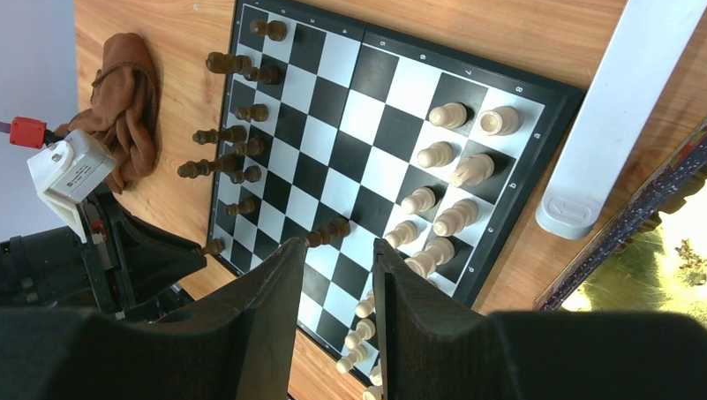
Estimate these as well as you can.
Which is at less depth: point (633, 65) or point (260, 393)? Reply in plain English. Comparing how far point (633, 65) and point (260, 393) are from the camera, the nearer is point (260, 393).
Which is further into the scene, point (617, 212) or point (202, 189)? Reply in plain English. Of point (617, 212) and point (202, 189), the camera is farther from point (202, 189).
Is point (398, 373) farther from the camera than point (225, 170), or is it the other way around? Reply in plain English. Looking at point (398, 373) and point (225, 170), the one further back is point (225, 170).
